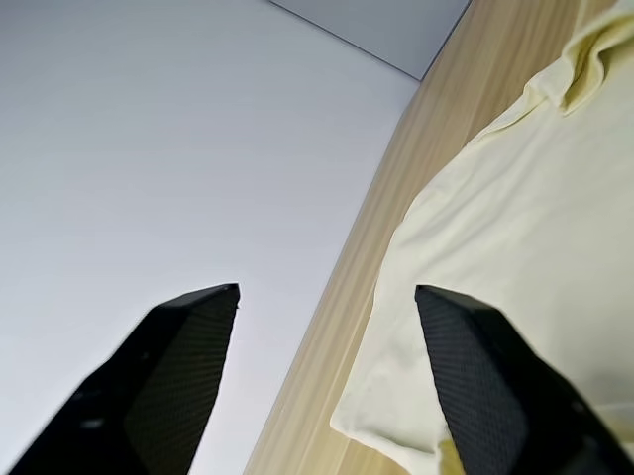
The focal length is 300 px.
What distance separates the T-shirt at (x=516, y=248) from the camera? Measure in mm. 204 mm or so.
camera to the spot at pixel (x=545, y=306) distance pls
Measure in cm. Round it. Looks like 17 cm.
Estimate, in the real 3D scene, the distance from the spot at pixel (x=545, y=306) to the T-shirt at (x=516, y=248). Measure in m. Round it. It comes to 0.05 m.
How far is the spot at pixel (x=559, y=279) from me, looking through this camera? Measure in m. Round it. About 0.17 m from the camera.
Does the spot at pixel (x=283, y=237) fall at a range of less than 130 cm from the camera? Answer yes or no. Yes.
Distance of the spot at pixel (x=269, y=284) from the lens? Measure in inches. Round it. Looks like 27 in.
